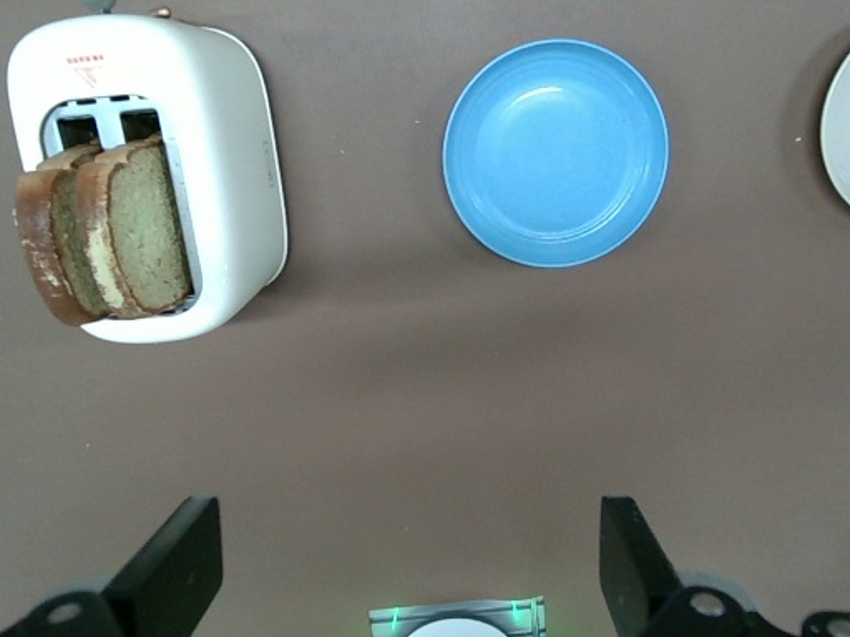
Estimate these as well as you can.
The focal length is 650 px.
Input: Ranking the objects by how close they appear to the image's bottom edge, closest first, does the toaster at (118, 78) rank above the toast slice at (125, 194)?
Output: No.
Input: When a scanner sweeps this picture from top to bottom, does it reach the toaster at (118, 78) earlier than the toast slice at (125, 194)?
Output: Yes.
